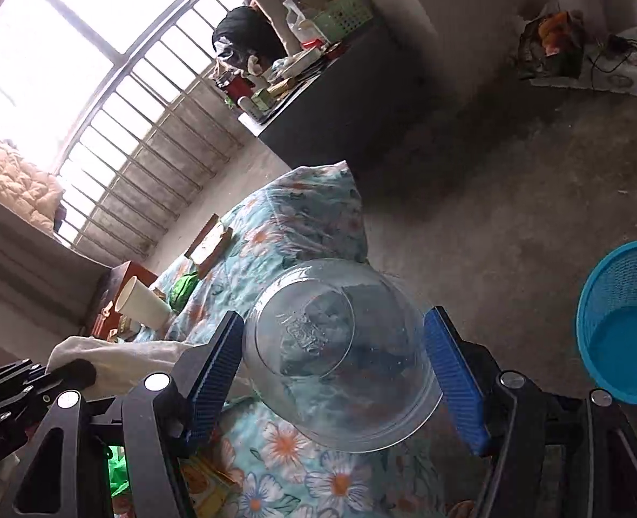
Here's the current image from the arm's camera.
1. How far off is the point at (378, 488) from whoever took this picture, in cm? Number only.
22.9
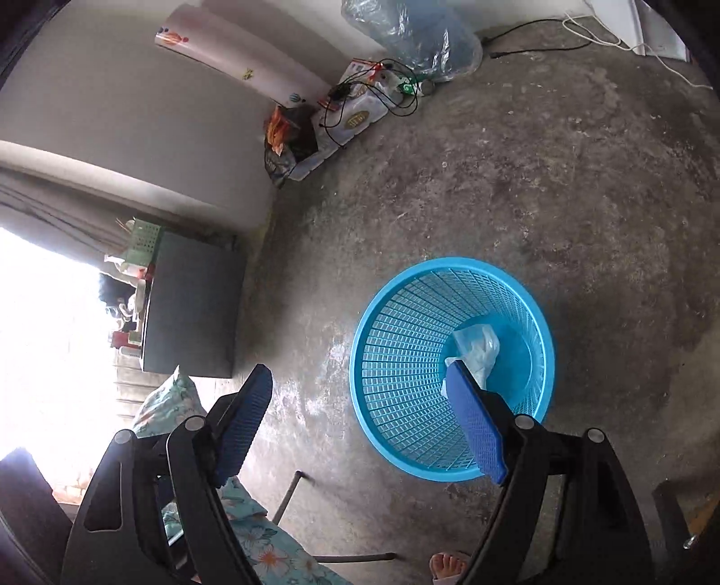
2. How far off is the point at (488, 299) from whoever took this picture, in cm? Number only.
35.4
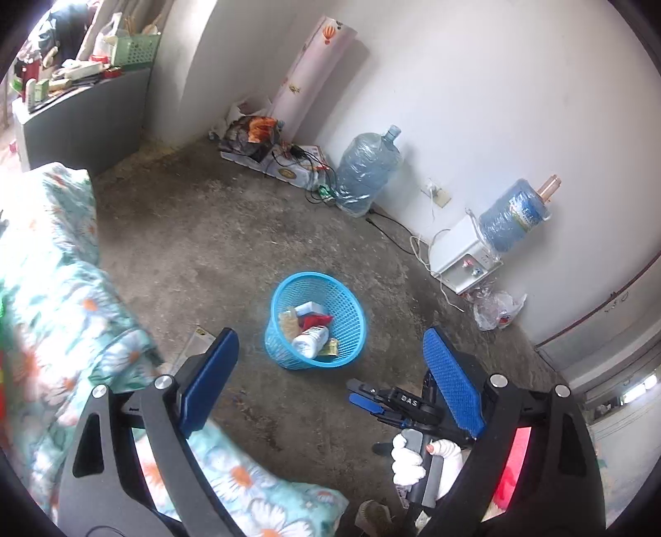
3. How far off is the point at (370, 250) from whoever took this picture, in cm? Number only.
122.7
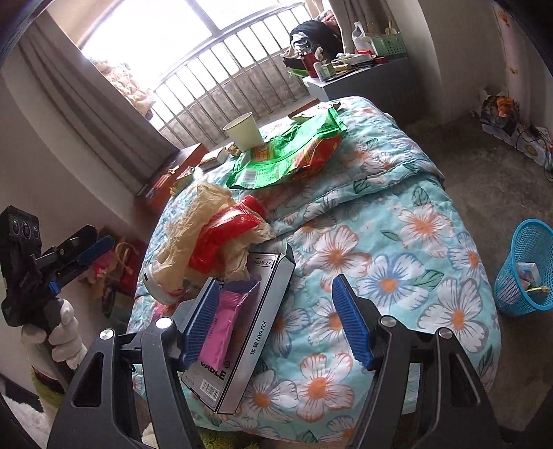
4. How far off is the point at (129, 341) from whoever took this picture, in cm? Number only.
6.7
